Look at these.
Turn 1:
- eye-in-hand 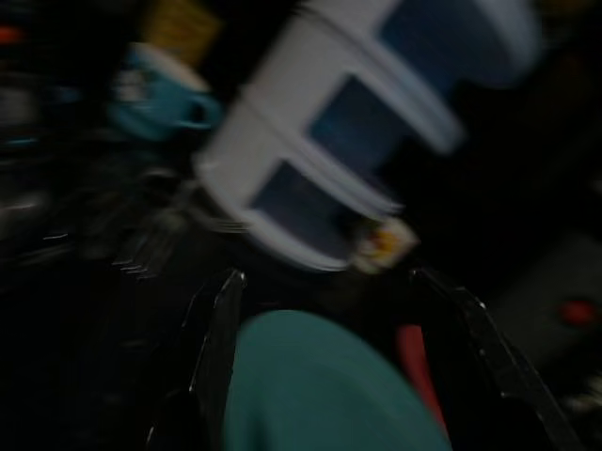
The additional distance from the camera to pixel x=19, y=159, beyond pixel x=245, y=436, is three inches.
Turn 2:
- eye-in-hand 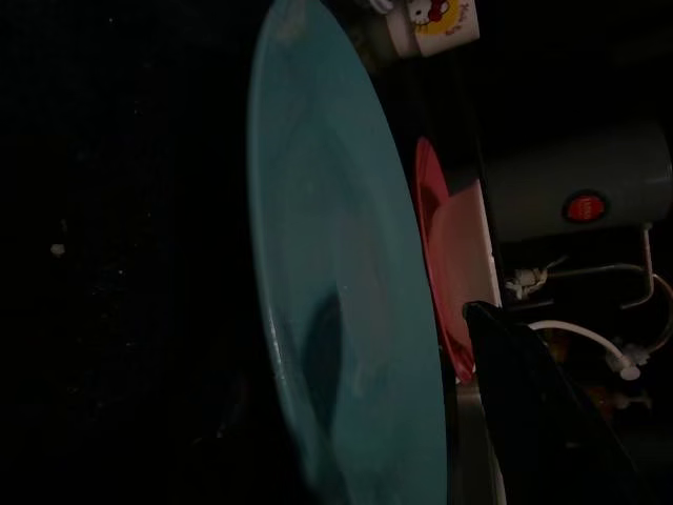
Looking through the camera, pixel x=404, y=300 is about ten inches away.
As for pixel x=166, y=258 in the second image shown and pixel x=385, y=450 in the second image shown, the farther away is pixel x=385, y=450 in the second image shown.
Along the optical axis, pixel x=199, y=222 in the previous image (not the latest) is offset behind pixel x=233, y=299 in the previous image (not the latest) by eleven inches.
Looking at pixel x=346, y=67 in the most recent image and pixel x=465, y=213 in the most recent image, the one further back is pixel x=465, y=213 in the most recent image.
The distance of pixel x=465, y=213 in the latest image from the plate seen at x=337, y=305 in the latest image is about seven inches.
